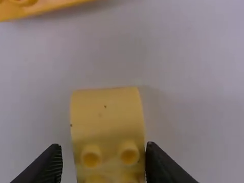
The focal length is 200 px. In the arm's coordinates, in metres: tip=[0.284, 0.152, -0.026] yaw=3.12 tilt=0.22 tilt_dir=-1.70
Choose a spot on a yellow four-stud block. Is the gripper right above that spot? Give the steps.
Yellow four-stud block: pixel (107, 127)
Going straight down, the gripper lands at: (103, 154)
Gap right in the image ≈ 0.002 m
Gap up in the image ≈ 0.018 m
Image right, in the arm's axes = (cos(yaw), sin(yaw)) = (cos(3.12), sin(3.12)) = (-1.000, 0.022)
Image up, in the arm's axes = (-sin(yaw), cos(yaw)) = (-0.022, -1.000)
Move = gap right × image right + gap up × image up = 0.002 × (-1.000, 0.022) + 0.018 × (-0.022, -1.000) = (-0.002, -0.018) m
Target = tip + move = (0.284, 0.152) + (-0.002, -0.018) = (0.282, 0.134) m
Distance to move = √((-0.002)² + (-0.018)²) = 0.018 m
Lined up (within 0.02 m)? 0.018 < 0.02, so yes
